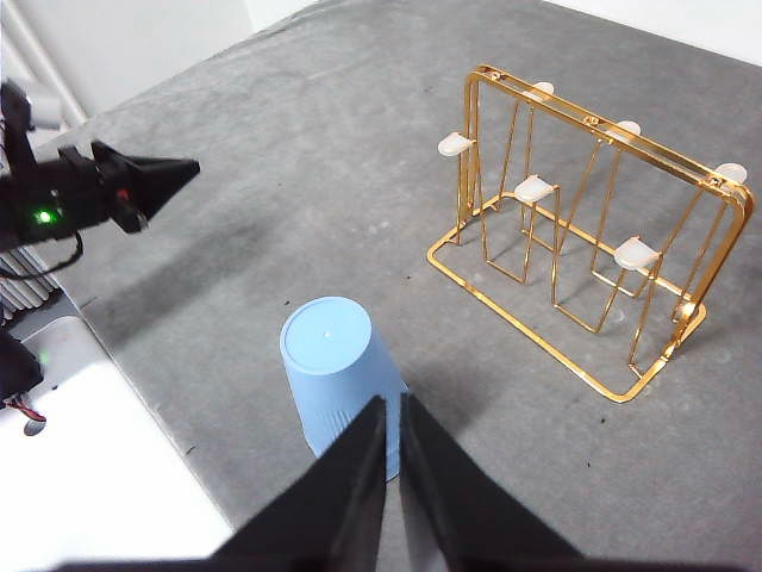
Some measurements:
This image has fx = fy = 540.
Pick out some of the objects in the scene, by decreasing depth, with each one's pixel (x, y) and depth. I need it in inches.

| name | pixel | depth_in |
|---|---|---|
| gold wire cup rack | [566, 212] | 22.0 |
| blue cup | [335, 359] | 12.3 |

